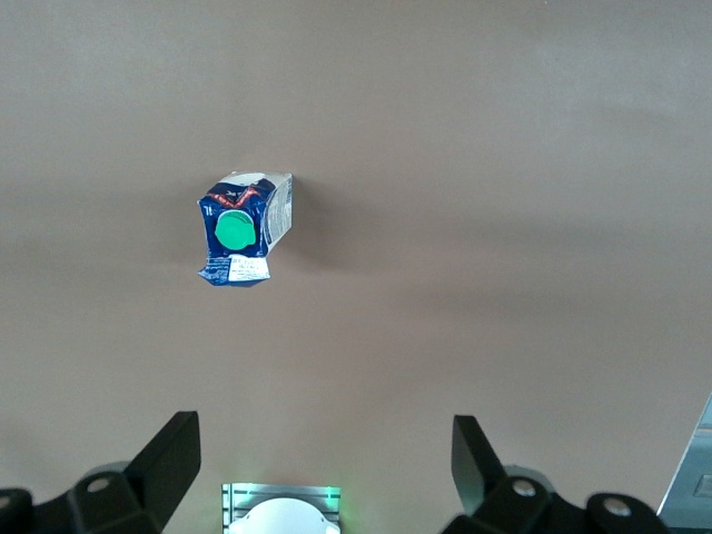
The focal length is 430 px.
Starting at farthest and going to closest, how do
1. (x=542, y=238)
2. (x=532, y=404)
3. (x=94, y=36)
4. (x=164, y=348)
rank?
(x=532, y=404)
(x=164, y=348)
(x=542, y=238)
(x=94, y=36)

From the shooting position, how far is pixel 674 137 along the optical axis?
54.0 cm

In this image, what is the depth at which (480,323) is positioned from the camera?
61.8cm

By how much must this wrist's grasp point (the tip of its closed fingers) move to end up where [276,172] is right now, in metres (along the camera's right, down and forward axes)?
(-0.092, -0.180, 0.375)

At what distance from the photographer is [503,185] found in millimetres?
553

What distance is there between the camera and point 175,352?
0.618 meters

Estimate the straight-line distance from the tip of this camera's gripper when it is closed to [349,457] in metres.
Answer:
0.581

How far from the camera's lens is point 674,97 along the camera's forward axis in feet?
1.718

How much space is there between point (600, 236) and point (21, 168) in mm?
751

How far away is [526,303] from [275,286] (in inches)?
13.92

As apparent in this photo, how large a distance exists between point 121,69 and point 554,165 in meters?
0.537

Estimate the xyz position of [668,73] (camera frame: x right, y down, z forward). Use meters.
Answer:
(0.373, -0.235, 0.515)

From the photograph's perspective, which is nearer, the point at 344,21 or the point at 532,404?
the point at 344,21

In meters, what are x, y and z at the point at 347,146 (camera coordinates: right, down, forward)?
(-0.014, -0.151, 0.531)

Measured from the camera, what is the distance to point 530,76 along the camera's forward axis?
51.0cm

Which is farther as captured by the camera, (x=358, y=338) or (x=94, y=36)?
(x=358, y=338)

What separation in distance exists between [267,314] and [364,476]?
1.072ft

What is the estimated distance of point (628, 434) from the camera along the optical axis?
694mm

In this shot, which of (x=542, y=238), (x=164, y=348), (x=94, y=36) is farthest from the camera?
(x=164, y=348)

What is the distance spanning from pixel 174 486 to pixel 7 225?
0.592 metres

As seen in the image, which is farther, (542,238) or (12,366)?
(12,366)

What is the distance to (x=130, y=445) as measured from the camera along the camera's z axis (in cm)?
67.1

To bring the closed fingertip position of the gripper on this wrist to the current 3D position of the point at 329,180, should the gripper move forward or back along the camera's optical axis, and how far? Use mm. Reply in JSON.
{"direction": "forward", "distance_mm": 381}

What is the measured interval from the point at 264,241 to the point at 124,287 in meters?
0.308

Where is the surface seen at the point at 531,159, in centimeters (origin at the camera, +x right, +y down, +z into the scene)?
(21.8, -13.8, 54.3)

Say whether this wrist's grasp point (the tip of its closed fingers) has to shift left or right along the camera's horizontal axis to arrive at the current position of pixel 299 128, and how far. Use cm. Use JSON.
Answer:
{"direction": "left", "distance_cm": 6.1}

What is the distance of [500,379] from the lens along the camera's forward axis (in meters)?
0.651
